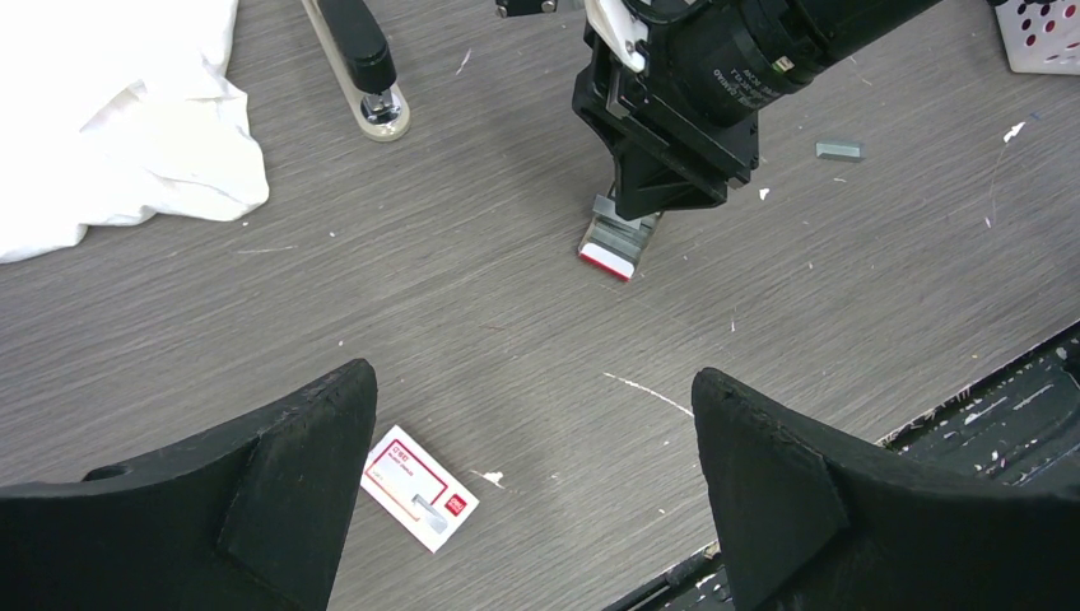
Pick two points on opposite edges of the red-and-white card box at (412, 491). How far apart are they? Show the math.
Real span ~ 3.8 cm
Endpoints: (391, 514), (438, 464)
Apparent span = sqrt((438 - 391)**2 + (514 - 464)**2) = 69 px
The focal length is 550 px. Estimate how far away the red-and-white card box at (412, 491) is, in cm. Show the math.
Distance from the camera = focal length * real span / apparent span = 550 * 3.8 / 69 = 30.3 cm
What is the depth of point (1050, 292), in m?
0.417
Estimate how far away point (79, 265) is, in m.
0.336
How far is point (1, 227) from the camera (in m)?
0.320
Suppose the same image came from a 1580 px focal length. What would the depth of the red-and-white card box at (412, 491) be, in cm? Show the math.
Distance from the camera = focal length * real span / apparent span = 1580 * 3.8 / 69 = 87.0 cm
